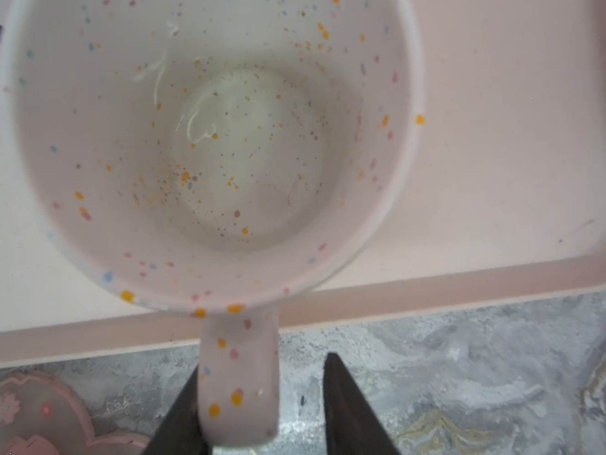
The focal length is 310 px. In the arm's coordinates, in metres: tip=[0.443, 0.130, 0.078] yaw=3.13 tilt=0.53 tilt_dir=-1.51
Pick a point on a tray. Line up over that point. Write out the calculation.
Tray: at (492, 167)
Where the gripper would land: (265, 372)
Gap right in the picture ≈ 0.111 m
Gap up in the picture ≈ 0.067 m
Picture right, in the arm's axes = (cos(yaw), sin(yaw)) = (cos(3.13), sin(3.13)) = (-1.000, 0.012)
Picture up, in the arm's axes = (-sin(yaw), cos(yaw)) = (-0.012, -1.000)
Move = gap right × picture right + gap up × picture up = 0.111 × (-1.000, 0.012) + 0.067 × (-0.012, -1.000) = (-0.112, -0.066) m
Target = tip + move = (0.443, 0.130) + (-0.112, -0.066) = (0.331, 0.064) m
Length of the move = √((-0.112)² + (-0.066)²) = 0.130 m
Lined up to begin with (within 0.02 m)? 0.130 ≥ 0.02, so no
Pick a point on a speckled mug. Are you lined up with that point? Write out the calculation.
Speckled mug: at (207, 120)
Where the gripper would land: (265, 372)
Gap right in the picture ≈ -0.028 m
Gap up in the picture ≈ 0.087 m
Picture right, in the arm's axes = (cos(yaw), sin(yaw)) = (cos(3.13), sin(3.13)) = (-1.000, 0.012)
Picture up, in the arm's axes = (-sin(yaw), cos(yaw)) = (-0.012, -1.000)
Move = gap right × picture right + gap up × picture up = -0.028 × (-1.000, 0.012) + 0.087 × (-0.012, -1.000) = (0.027, -0.087) m
Target = tip + move = (0.443, 0.130) + (0.027, -0.087) = (0.470, 0.043) m
Length of the move = √(0.027² + (-0.087)²) = 0.091 m
Lined up (within 0.02 m)? 0.091 ≥ 0.02, so no
